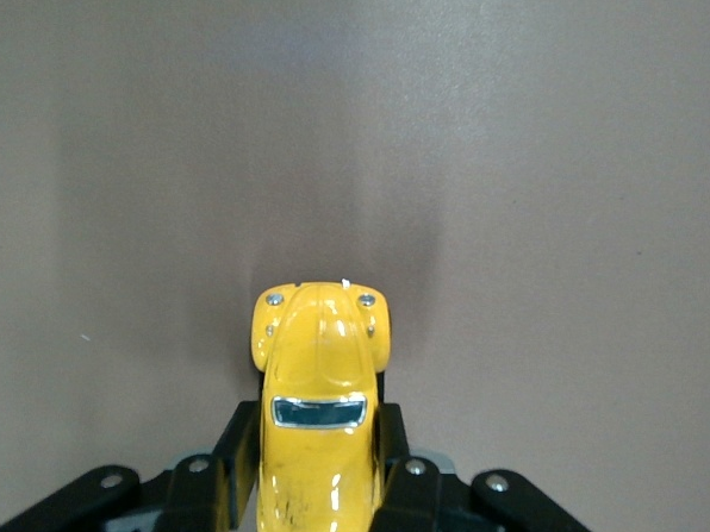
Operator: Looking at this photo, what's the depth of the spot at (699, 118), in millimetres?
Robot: 165 mm
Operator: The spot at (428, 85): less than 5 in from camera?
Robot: No
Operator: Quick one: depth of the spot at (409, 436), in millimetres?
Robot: 173 mm
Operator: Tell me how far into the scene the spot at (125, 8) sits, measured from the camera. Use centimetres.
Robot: 15.7 cm
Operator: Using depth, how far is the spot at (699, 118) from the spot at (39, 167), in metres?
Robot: 0.237 m
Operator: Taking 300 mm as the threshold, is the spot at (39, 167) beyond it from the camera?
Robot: No
